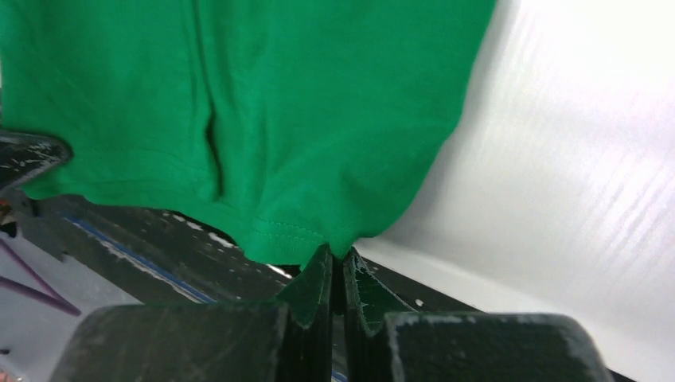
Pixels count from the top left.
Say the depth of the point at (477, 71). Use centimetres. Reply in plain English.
The distance between the lens and the point at (477, 71) is 12.4 centimetres.

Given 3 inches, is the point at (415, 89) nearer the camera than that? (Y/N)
N.

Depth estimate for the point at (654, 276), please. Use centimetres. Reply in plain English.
Looking through the camera, the point at (654, 276) is about 12.4 centimetres away.

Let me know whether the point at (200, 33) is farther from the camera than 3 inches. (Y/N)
Y.

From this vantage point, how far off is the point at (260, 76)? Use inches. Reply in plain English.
The point at (260, 76) is at a depth of 5.9 inches.

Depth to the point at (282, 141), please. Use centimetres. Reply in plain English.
The camera is separated from the point at (282, 141) by 15.5 centimetres.

